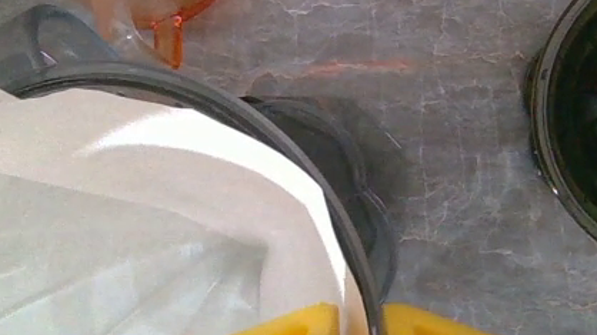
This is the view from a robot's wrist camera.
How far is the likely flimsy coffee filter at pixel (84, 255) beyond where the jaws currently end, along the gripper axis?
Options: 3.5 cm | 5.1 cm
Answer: 3.5 cm
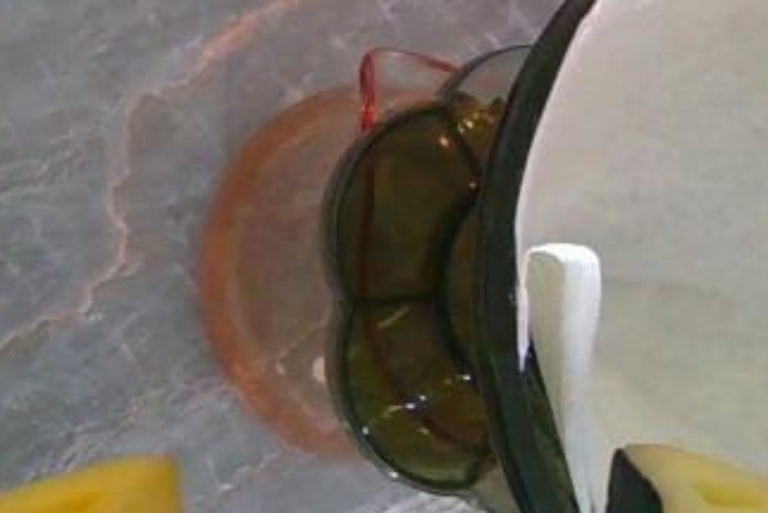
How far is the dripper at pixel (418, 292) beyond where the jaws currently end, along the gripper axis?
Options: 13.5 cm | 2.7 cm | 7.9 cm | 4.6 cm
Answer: 7.9 cm
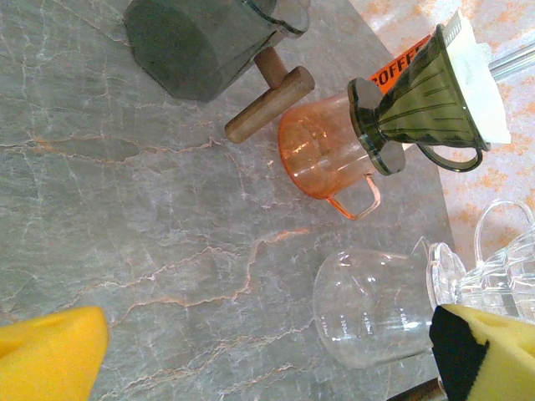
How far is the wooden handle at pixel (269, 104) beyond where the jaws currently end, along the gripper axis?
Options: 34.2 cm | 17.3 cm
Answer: 17.3 cm
